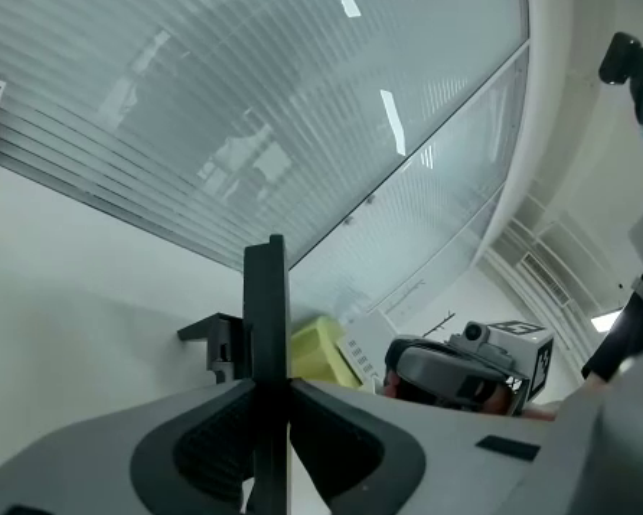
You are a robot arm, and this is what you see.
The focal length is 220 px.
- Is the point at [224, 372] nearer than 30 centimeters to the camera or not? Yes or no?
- Yes.
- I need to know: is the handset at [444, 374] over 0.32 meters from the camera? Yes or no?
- No.
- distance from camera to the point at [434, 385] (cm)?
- About 14.7 centimeters.
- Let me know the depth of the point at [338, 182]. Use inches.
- 21.6 inches from the camera.
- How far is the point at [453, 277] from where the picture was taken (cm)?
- The point at [453, 277] sits about 255.2 centimeters away.
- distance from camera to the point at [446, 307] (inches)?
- The point at [446, 307] sits about 114.2 inches away.
